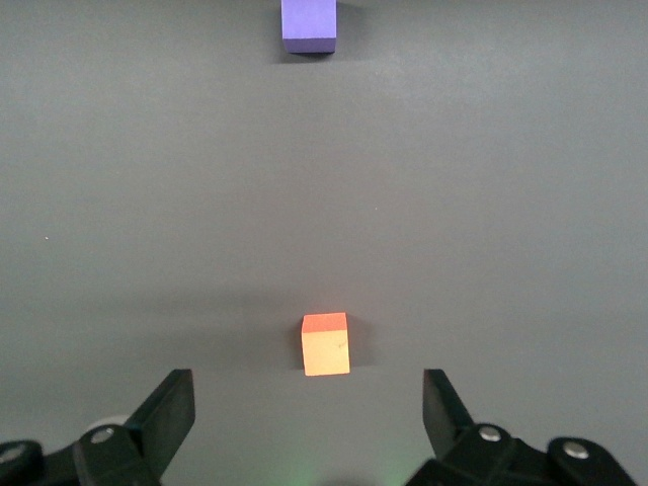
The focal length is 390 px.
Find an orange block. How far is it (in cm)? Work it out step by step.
Position in the image: (324, 345)
Opposite edges: (323, 314), (327, 375)
Size in the image = √((327 - 323)² + (375 - 314)²) = 61 px
Actual size ≈ 8.3 cm
Depth = focal length × actual size / size in the image = 390 × 8.3 / 61 = 53.1 cm
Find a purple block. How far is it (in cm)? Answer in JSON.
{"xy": [309, 24], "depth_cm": 43.7}
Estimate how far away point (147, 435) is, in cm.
11.6
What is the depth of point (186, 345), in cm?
58.2
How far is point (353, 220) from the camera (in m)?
0.542
